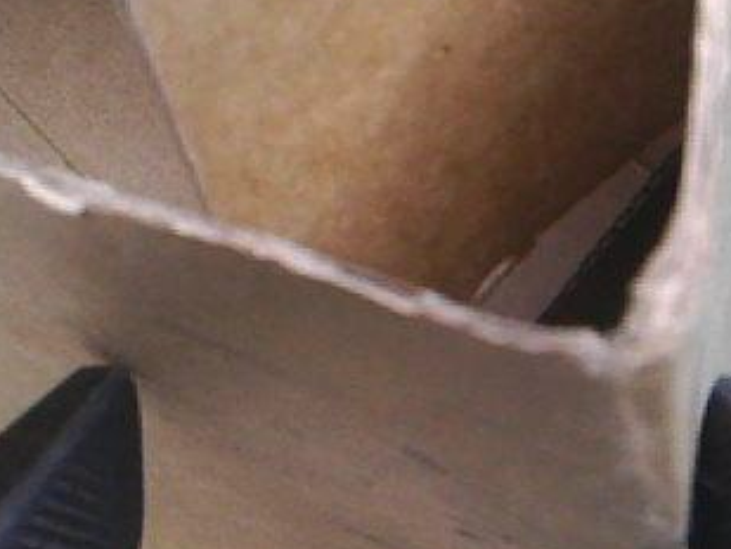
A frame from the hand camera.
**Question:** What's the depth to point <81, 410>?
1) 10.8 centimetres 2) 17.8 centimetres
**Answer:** 1

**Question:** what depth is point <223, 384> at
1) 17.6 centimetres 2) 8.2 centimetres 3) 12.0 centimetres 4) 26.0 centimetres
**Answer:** 3

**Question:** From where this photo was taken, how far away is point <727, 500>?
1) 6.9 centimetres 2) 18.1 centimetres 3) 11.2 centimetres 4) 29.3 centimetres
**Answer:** 3

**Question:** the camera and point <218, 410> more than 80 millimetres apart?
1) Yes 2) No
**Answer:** 1

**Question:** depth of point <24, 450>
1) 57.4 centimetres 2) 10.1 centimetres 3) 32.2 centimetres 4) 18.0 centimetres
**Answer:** 2

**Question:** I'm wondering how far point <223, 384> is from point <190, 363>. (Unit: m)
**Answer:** 0.004 metres

